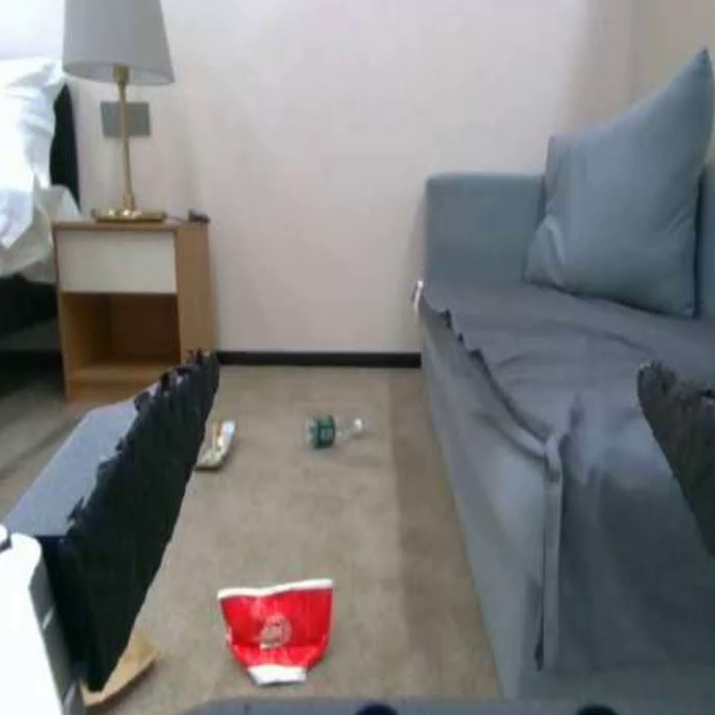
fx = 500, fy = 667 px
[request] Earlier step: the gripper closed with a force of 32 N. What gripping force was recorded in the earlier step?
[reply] 32 N
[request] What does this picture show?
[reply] It shows litter on a carpeted floor between a sofa and a bedside table with a lamp, seen from between two dark gripper fingers.
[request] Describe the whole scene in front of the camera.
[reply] A room with a carpeted floor has a grey-blue sofa with a large cushion on the right, and a wooden nightstand with a lamp beside a bed on the left. A red and white packet, a clear bottle with a green label and a few other bits of litter lie on the floor. Dark gripper fingers show at the left and right edges.
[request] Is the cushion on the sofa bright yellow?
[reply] No, it's grey-blue.
